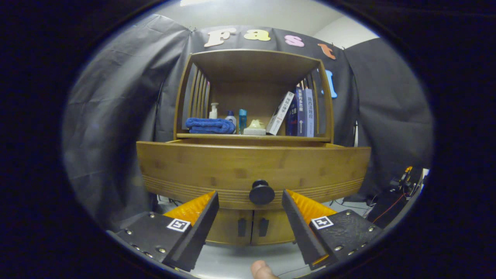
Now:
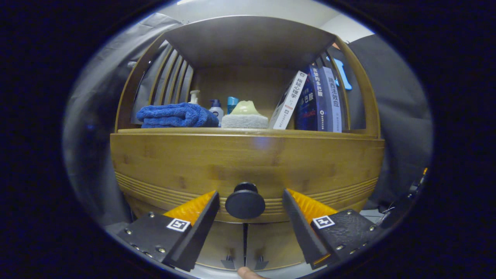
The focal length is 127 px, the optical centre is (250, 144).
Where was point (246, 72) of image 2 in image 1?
[250, 88]
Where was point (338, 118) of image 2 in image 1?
[311, 126]
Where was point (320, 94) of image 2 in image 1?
[300, 109]
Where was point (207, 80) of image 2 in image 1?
[221, 93]
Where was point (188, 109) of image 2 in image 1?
[223, 123]
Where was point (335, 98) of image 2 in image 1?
[310, 112]
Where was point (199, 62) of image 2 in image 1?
[215, 78]
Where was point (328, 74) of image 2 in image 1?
[308, 94]
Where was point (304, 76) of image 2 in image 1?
[292, 96]
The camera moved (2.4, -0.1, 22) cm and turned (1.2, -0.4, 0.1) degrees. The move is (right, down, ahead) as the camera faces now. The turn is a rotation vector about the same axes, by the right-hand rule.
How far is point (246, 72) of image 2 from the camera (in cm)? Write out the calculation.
In image 1: (250, 88)
Lens distortion: too large to triangulate
Depth by eye ≈ 49.2 cm
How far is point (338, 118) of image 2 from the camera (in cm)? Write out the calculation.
In image 1: (311, 126)
Lens distortion: too large to triangulate
Depth by eye ≈ 28.3 cm
